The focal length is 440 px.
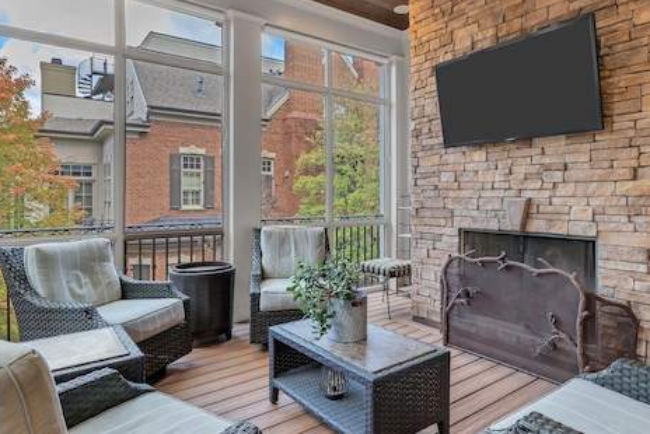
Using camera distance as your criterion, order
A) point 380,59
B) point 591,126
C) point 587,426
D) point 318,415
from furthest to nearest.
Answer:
point 380,59
point 591,126
point 318,415
point 587,426

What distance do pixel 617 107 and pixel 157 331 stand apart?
130 inches

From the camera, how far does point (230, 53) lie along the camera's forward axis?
14.1ft

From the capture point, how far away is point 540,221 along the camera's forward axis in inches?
126

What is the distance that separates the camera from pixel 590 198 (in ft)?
9.53

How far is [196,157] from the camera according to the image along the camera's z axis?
4.25m

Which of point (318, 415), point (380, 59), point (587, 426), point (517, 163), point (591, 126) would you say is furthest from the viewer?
point (380, 59)

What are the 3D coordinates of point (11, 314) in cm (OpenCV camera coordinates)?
(-247, 76, 362)

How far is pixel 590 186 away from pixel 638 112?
1.75 feet

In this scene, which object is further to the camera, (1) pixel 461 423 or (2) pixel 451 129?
(2) pixel 451 129

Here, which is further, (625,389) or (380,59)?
(380,59)

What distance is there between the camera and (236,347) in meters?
3.64

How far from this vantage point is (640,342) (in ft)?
8.87

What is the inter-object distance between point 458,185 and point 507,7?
1.46 m

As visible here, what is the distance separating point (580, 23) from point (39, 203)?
415cm

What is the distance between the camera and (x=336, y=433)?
7.70 ft

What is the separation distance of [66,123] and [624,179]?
409 cm

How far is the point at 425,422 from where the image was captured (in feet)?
7.15

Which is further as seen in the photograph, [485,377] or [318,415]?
[485,377]

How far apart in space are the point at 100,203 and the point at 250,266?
1.47 metres

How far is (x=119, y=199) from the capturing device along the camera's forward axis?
3.85 metres

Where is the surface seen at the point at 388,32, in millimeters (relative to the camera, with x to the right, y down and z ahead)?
(808, -2326, 5427)

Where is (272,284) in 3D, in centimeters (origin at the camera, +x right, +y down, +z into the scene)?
(-43, 56, 372)
